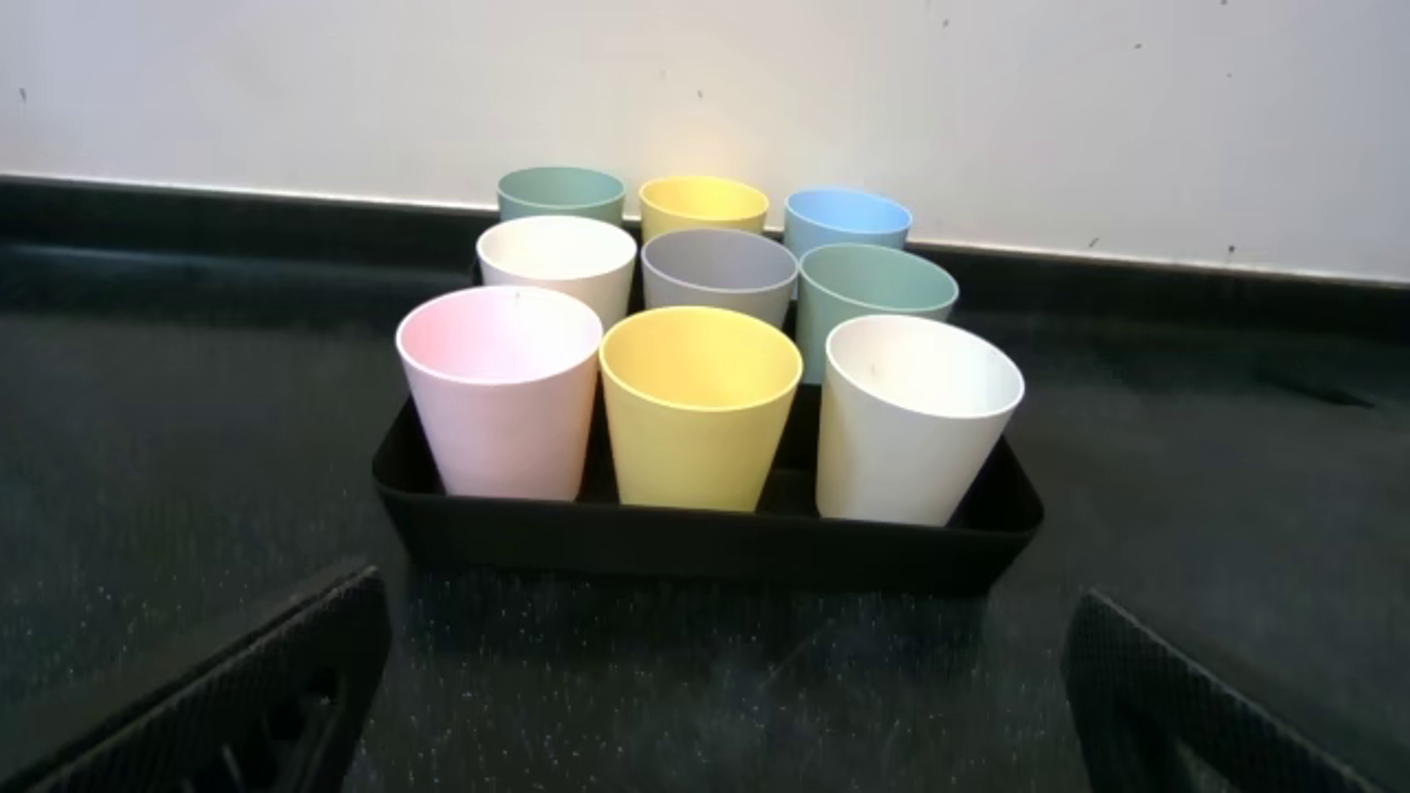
If the image were flipped horizontally, which would be further left, the pink cup @ (496, 342) or the white cup @ (922, 384)?
=> The white cup
To check whether a tray fits between them, you run a ruler from the pink cup @ (496, 342) toward the white cup @ (922, 384). Which way in the picture does it point, right or left?
=> Right
